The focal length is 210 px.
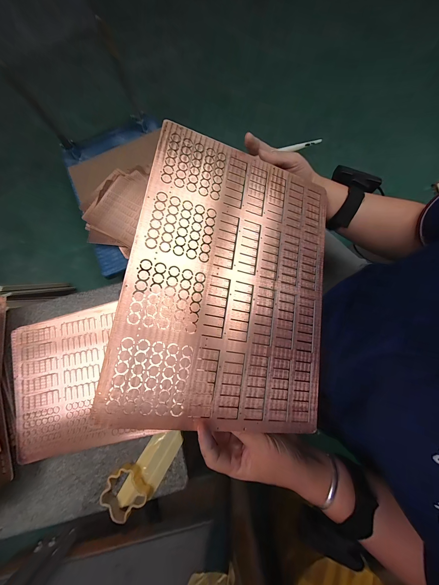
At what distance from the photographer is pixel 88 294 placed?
0.466 metres

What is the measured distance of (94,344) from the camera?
1.360 feet

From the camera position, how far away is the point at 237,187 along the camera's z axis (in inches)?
10.65

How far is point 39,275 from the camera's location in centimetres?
103.3

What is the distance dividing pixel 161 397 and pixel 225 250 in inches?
6.71

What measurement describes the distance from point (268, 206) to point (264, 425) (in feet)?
0.866

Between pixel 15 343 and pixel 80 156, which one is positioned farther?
pixel 80 156

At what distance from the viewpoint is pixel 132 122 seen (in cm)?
93.2

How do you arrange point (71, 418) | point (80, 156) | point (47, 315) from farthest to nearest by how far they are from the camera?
point (80, 156) → point (47, 315) → point (71, 418)

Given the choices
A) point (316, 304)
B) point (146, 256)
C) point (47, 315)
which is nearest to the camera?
point (146, 256)

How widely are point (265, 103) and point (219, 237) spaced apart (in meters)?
1.196

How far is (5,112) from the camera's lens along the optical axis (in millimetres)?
1090

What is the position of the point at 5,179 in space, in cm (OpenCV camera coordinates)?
(-112.2, -59.2, 112.2)

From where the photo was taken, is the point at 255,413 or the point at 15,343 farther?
the point at 15,343

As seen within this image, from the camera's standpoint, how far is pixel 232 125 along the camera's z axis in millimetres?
1320

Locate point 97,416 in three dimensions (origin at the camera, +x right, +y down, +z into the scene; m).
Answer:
(-0.108, 0.109, 0.189)

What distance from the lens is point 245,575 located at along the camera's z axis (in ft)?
2.030

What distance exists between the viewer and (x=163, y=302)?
0.731 ft

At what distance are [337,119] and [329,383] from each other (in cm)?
122.5

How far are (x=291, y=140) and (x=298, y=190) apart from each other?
4.062 feet

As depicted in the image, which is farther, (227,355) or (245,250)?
(245,250)

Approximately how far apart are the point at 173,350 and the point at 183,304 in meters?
0.048

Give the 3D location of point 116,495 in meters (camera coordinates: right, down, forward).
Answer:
(-0.186, 0.365, 0.384)
